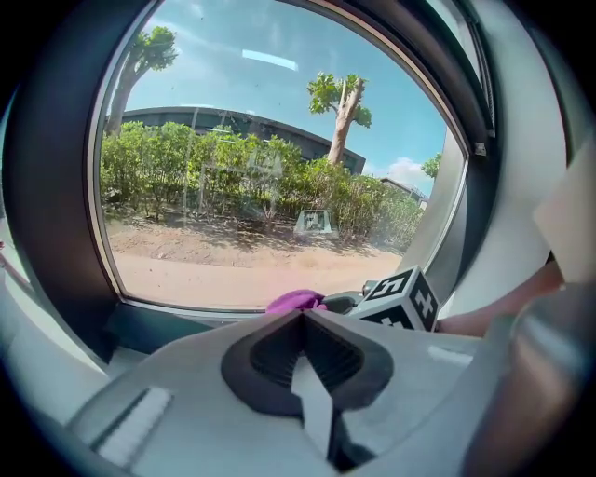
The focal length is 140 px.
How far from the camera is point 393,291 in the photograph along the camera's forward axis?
12.1 cm

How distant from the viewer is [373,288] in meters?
0.16

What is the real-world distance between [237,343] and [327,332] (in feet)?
0.17

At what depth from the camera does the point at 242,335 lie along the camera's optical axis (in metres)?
0.06

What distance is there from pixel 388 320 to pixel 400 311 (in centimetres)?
1.5

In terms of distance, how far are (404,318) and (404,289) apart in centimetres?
2.7

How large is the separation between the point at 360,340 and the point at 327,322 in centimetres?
2.8

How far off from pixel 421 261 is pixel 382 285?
0.47 metres

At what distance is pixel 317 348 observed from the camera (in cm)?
8.8

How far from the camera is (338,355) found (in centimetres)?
6.7

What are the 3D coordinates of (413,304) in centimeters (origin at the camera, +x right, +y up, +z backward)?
(10.5, -5.9, -10.2)

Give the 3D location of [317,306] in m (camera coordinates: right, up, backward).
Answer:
(0.030, -0.115, -0.233)

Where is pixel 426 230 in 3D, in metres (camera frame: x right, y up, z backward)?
(0.506, 0.039, -0.448)

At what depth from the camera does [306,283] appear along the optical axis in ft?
1.72

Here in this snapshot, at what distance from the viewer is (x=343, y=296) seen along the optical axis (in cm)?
23.5

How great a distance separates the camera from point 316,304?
235mm

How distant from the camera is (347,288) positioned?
55.2cm
